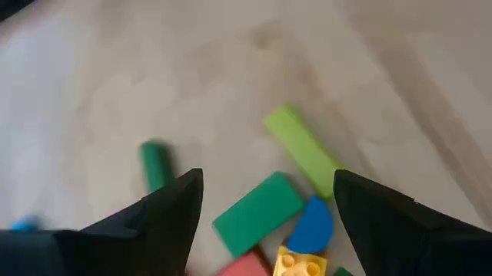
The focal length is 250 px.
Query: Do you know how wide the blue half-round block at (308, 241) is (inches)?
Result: 0.9 in or so.
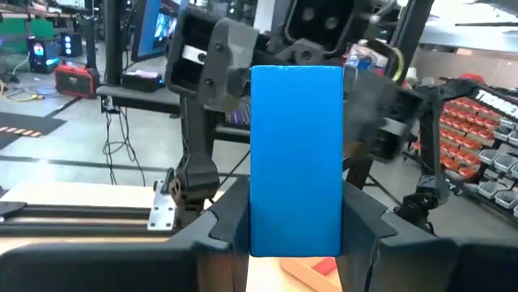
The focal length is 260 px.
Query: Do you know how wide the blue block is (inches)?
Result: 1.1 in or so.
